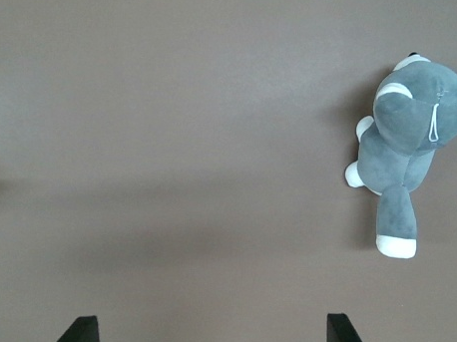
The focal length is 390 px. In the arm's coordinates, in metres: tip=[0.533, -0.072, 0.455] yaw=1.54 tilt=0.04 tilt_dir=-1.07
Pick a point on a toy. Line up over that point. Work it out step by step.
Toy: pixel (423, 104)
Where the gripper would land: (238, 178)
Gap right in the image ≈ 0.224 m
Gap up in the image ≈ 0.105 m
Image right, in the arm's axes = (cos(yaw), sin(yaw)) = (cos(1.54), sin(1.54)) = (0.031, 1.000)
Image up, in the arm's axes = (-sin(yaw), cos(yaw)) = (-1.000, 0.031)
Move = gap right * image right + gap up * image up = 0.224 * (0.031, 1.000) + 0.105 * (-1.000, 0.031) = (-0.098, 0.227) m
Goal = tip + move = (0.533, -0.072) + (-0.098, 0.227) = (0.435, 0.155) m
Distance to move = sqrt((-0.098)^2 + 0.227^2) = 0.247 m
Lined up before the move (within 0.02 m)? 0.247 >= 0.02, so no
